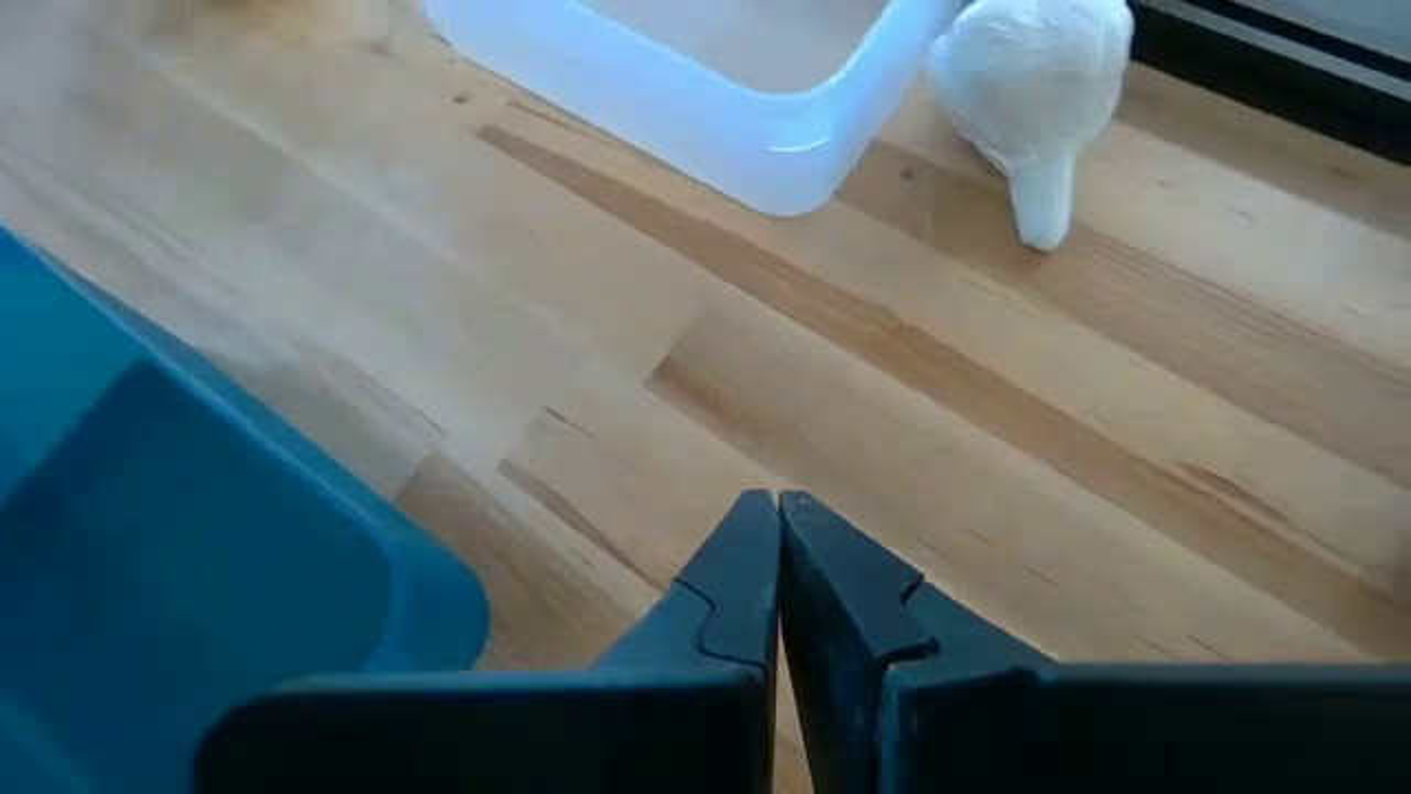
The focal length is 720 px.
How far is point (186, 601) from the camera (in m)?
0.217
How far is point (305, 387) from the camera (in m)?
0.236
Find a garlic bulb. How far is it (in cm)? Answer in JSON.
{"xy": [1026, 62], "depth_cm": 19.0}
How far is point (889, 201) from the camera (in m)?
0.232
